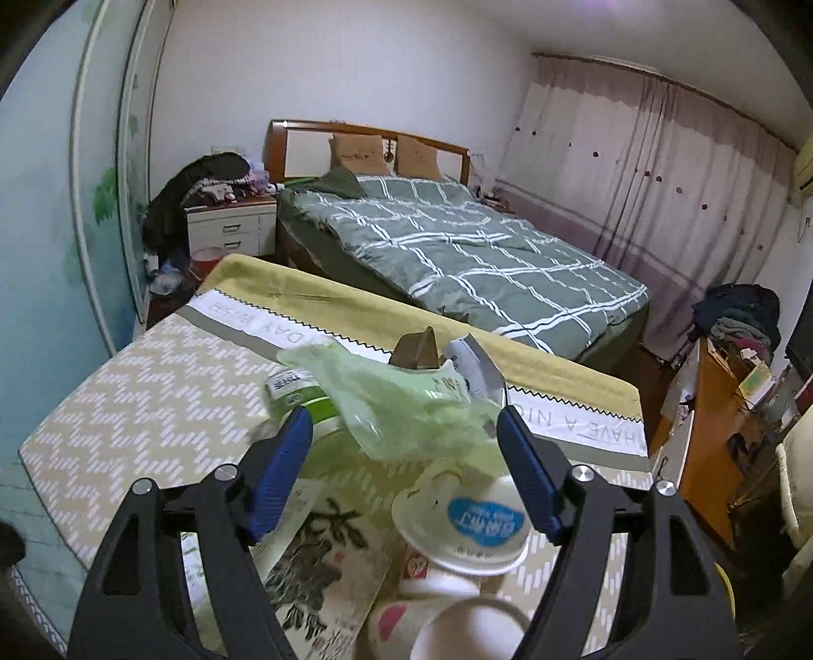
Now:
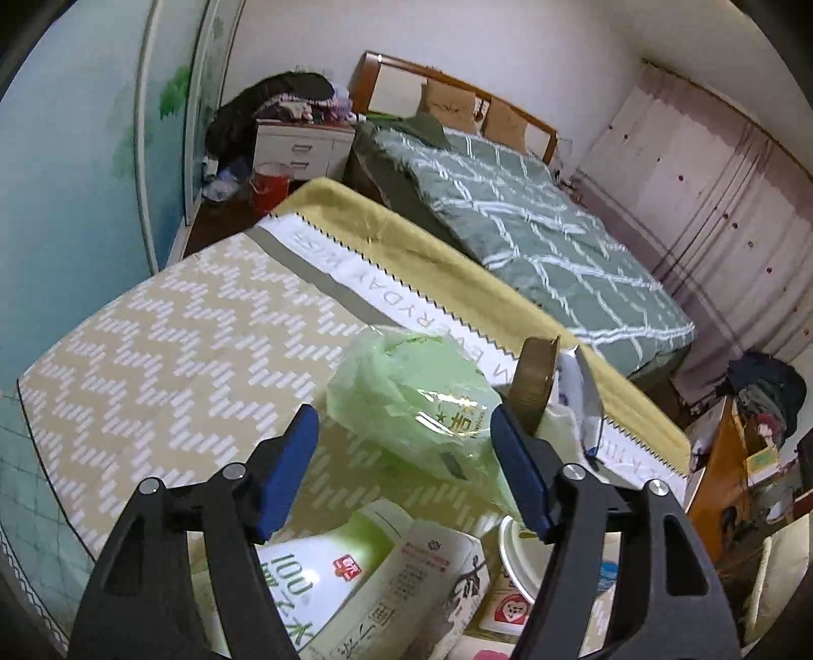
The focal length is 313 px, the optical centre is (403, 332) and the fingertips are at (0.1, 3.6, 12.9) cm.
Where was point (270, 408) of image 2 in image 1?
[204, 434]
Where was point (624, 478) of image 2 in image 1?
[558, 438]
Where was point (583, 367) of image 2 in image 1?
[476, 349]
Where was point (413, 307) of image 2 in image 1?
[313, 340]
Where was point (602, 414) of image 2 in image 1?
[507, 385]
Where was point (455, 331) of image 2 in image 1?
[352, 350]
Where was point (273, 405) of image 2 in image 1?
[206, 432]
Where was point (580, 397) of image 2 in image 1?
[480, 376]
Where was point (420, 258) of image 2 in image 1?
[317, 300]
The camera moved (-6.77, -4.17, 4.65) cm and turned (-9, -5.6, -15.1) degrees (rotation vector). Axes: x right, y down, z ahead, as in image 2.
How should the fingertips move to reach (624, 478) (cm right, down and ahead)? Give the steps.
Same point in image 1: (558, 438)
Lens distortion: too large to triangulate
Depth by eye ≈ 23.2 cm
Right of the camera ≈ 22.4 cm
Down from the camera ≈ 14.8 cm
From the fingertips = (right, down, depth) - fingertips = (22.4, 14.8, 23.2) - (0.1, 3.6, 12.9) = (22.3, 11.2, 10.3) cm
If I closed now, would that point be between the fingertips? no
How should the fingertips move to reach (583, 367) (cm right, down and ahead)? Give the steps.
Same point in image 1: (476, 349)
Lens distortion: too large to triangulate
Depth by eye ≈ 26.3 cm
Right of the camera ≈ 17.3 cm
Down from the camera ≈ 3.4 cm
From the fingertips = (right, down, depth) - fingertips = (17.3, 3.4, 26.3) - (0.1, 3.6, 12.9) = (17.2, -0.2, 13.4) cm
If I closed now, would that point be between the fingertips? no
